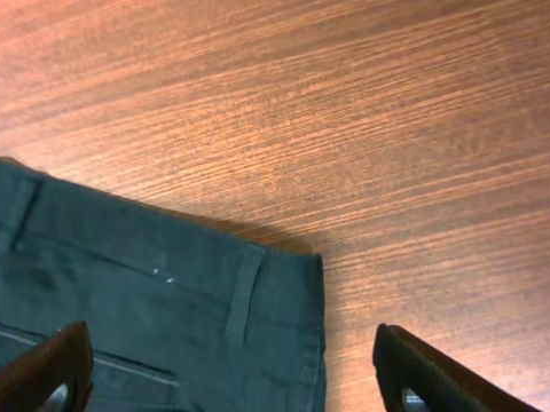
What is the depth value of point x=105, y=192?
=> 22.4 cm
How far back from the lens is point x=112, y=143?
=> 22.6 cm
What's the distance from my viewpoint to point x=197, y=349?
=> 21.0 cm
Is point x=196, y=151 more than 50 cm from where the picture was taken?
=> no
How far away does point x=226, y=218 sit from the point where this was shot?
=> 21.7 cm
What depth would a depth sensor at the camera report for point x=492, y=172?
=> 21.3 cm
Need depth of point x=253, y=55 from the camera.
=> 22.6 cm
